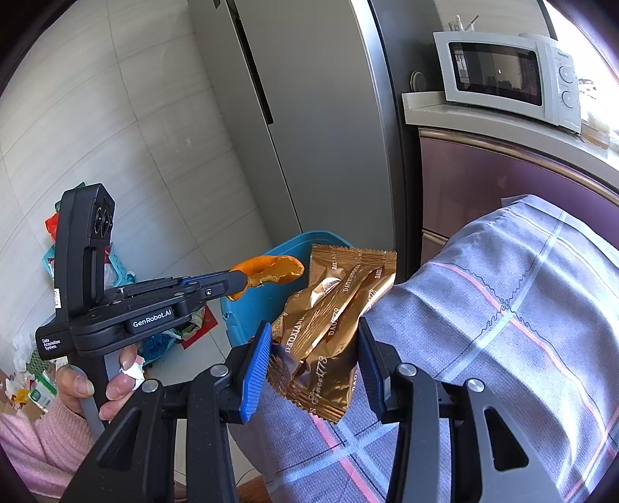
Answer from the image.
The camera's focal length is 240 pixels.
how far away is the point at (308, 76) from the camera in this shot Around 50.8 centimetres
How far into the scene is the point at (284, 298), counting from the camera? Around 43.0 centimetres
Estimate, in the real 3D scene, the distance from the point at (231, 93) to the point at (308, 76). Around 53.5 centimetres
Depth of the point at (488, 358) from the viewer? Around 11.9 centimetres
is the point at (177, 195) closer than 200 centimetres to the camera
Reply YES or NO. YES
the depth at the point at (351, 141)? Around 57.5 centimetres
